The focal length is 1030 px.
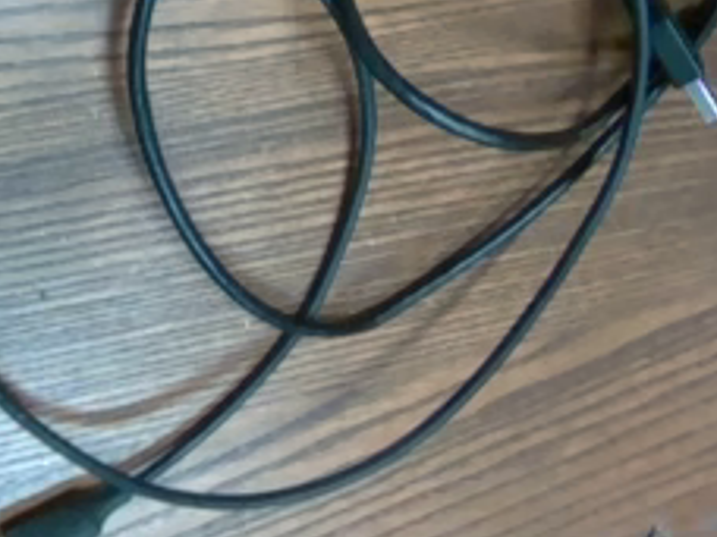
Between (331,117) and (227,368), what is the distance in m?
0.077

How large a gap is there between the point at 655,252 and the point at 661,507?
102 mm

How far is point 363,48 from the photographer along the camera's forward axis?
26.9 cm

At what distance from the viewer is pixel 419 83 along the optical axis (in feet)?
0.950

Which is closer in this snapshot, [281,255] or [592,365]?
[281,255]

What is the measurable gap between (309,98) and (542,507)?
174mm

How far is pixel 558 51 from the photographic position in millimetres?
306

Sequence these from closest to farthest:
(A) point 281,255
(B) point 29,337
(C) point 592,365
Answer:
(B) point 29,337, (A) point 281,255, (C) point 592,365

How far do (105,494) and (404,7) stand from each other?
0.159m

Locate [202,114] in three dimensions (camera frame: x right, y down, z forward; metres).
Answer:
(-0.041, -0.040, 0.264)

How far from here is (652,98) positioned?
32.0cm

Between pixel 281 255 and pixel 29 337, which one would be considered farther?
pixel 281 255

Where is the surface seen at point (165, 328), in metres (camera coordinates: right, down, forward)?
(-0.054, 0.017, 0.280)

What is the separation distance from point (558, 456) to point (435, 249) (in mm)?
97

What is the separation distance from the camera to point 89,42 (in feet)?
0.798

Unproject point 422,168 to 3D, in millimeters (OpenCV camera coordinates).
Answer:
(17, -29, 300)

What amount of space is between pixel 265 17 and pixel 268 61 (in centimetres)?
1.1

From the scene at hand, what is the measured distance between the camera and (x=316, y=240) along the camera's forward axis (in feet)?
0.959

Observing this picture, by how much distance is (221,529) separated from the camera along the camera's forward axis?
31.4 cm

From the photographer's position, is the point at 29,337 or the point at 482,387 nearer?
the point at 29,337

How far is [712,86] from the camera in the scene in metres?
0.335

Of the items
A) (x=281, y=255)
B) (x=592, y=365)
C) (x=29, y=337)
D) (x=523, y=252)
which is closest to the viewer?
(x=29, y=337)

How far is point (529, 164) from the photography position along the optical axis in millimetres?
317
